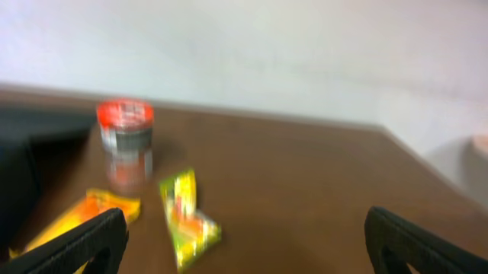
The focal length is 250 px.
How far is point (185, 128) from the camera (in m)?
0.521
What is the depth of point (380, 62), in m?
0.640
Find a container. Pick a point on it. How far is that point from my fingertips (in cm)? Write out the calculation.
Where the fingertips would meet: at (241, 226), depth: about 9.5 cm
Container: at (126, 114), depth: about 32.7 cm
Ahead = object depth - fingertip depth = 32.7 - 9.5 = 23.2 cm
Right of the fingertips: about -15.3 cm
Down from the fingertips: about -6.3 cm
Distance = sqrt(ahead^2 + right^2 + down^2) = sqrt(23.2^2 + (-15.3)^2 + (-6.3)^2) = 28.5 cm
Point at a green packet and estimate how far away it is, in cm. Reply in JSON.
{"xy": [194, 229], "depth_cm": 27.4}
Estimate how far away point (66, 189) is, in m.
0.328
